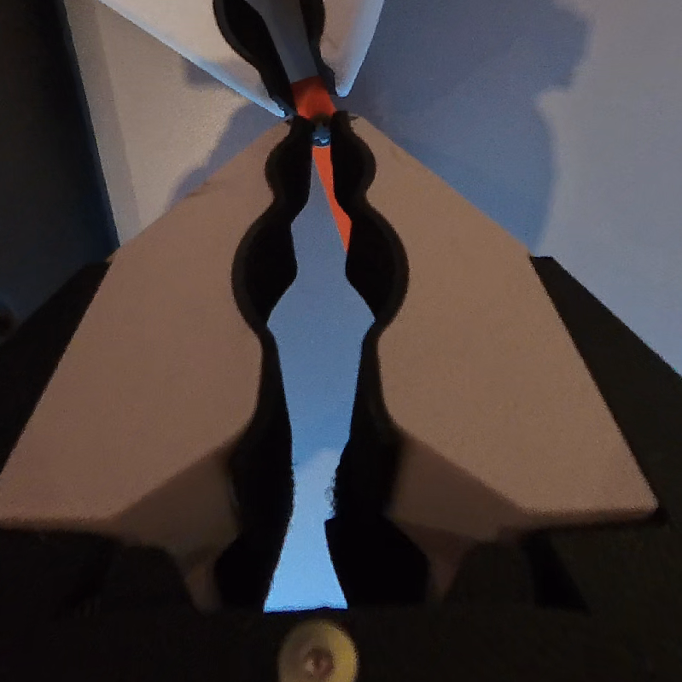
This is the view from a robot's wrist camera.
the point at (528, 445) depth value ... 75 mm
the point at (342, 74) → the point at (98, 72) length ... 67 mm
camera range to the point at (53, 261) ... 166 mm
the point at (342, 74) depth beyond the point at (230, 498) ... 61 mm
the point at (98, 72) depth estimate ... 161 mm
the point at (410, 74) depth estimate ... 159 mm
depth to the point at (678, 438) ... 76 mm
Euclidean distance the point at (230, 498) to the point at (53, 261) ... 114 mm
